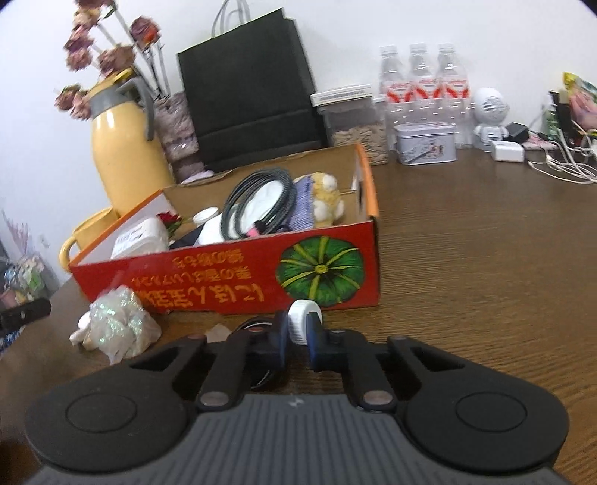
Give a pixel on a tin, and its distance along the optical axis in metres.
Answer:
(425, 144), 0.412 metres

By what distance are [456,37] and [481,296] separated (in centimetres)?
55.5

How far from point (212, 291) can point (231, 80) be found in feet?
1.41

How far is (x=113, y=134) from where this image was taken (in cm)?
38.1

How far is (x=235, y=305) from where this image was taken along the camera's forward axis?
0.21 meters

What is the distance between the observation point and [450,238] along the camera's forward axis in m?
0.24

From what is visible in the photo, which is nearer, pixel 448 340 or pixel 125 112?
pixel 448 340

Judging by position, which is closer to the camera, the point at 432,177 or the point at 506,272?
the point at 506,272

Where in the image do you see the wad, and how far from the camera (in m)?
(119, 325), 0.181 m

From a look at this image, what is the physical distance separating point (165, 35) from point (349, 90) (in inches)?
20.13

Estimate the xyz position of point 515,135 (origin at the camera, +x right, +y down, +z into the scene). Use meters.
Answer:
(0.449, -0.235, 0.407)

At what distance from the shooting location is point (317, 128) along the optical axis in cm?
46.2

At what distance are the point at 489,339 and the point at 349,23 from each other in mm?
592

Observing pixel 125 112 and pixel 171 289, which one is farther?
pixel 125 112

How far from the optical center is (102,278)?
228 mm

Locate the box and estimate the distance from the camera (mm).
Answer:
(231,284), 198 mm

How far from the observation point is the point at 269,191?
26.9 cm

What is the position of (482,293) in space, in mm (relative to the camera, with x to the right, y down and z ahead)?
(136, 33, 171)

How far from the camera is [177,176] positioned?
56.4 centimetres

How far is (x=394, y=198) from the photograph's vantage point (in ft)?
1.12

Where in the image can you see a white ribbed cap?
(303, 321)
